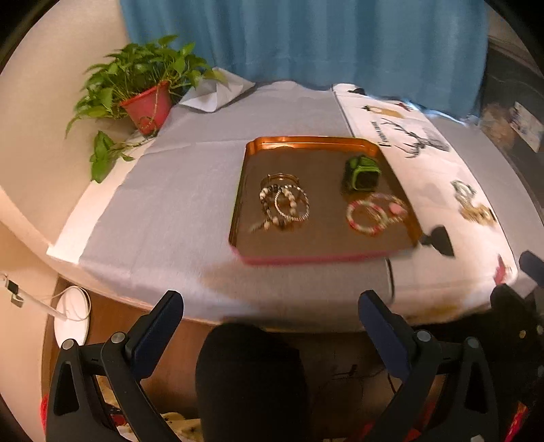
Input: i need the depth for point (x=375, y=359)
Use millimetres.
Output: ~582 millimetres
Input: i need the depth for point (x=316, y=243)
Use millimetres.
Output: ~251 millimetres
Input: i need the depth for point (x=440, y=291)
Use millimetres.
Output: ~195 millimetres
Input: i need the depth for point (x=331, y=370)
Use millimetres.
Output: ~584 millimetres
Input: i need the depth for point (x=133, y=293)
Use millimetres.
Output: ~268 millimetres
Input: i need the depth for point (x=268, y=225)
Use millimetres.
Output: ~272 millimetres
